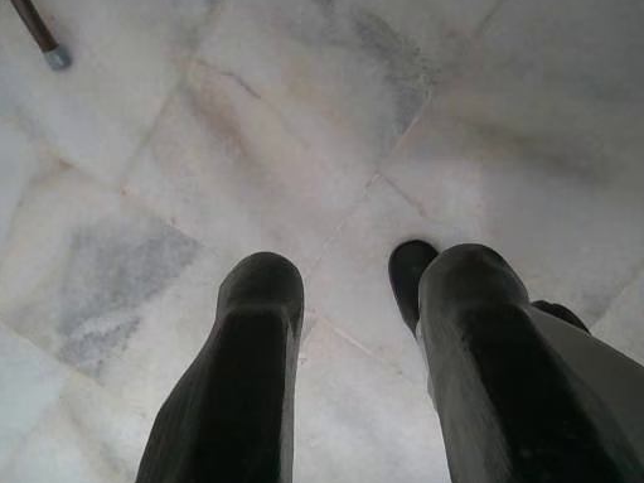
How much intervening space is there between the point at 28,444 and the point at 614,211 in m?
0.77

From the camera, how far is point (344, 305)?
590 millimetres

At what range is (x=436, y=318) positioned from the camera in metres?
0.09

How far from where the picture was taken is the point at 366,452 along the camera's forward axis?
60.1cm

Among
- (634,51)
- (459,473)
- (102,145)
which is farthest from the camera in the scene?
(102,145)

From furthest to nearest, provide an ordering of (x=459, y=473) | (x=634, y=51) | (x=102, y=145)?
1. (x=102, y=145)
2. (x=634, y=51)
3. (x=459, y=473)

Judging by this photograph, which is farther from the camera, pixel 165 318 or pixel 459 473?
pixel 165 318

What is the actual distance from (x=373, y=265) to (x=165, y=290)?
0.25 m

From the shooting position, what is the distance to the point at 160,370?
628 millimetres

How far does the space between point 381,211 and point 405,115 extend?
10.8 cm

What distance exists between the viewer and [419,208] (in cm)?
57.1

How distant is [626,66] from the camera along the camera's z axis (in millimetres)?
530

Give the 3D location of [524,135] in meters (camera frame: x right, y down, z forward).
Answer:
(0.217, -0.113, 0.550)

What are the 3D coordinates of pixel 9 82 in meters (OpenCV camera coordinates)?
(-0.377, -0.191, 0.623)

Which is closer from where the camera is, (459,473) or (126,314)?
(459,473)

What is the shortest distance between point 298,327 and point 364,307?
1.642 feet

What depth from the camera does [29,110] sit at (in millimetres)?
623

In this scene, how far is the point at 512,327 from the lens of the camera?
0.07 meters

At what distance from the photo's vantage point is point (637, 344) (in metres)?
0.55

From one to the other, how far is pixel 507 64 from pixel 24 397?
0.71m

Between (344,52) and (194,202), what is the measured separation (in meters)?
0.24

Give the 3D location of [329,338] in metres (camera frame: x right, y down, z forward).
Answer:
(0.009, 0.113, 0.596)
